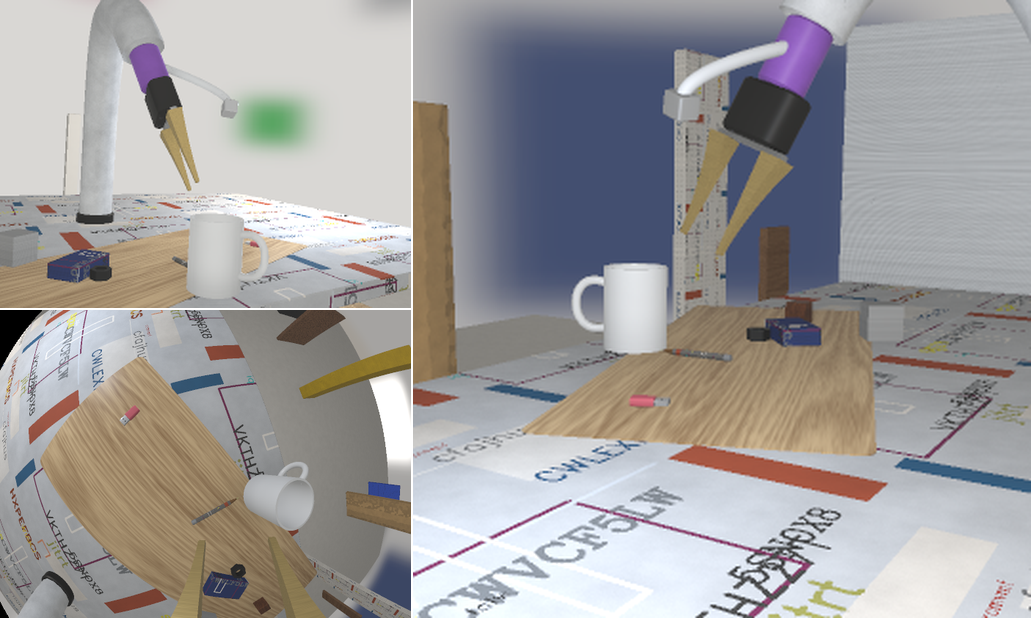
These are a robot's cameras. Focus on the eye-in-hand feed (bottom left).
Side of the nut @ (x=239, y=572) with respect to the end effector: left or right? right
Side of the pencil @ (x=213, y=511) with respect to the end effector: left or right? left
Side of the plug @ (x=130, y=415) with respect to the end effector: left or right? left
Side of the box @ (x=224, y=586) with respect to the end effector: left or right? left
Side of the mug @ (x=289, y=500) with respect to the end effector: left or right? right
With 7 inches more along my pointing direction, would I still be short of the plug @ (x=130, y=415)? no
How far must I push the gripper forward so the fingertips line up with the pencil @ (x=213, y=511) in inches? 4.2
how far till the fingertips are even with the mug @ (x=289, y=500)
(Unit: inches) 4.4
